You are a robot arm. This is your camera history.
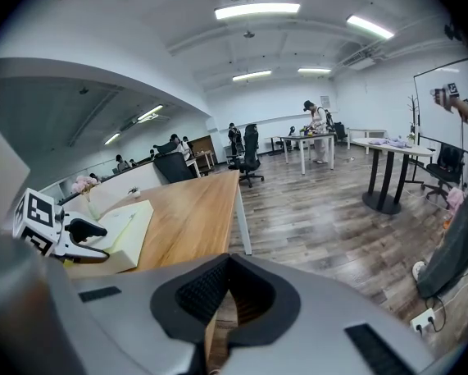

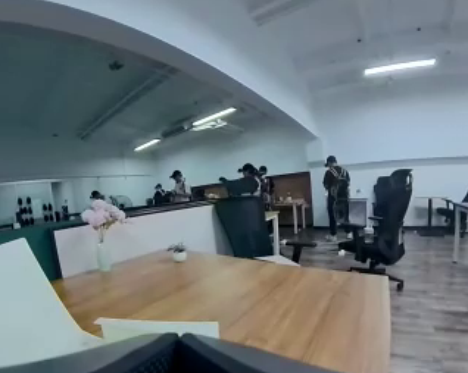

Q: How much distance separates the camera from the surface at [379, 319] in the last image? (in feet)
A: ~1.3 ft
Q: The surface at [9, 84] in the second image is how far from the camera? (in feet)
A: ~8.5 ft
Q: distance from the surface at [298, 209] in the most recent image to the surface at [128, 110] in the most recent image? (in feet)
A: ~15.3 ft
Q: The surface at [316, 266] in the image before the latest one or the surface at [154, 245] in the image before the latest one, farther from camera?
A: the surface at [316, 266] in the image before the latest one
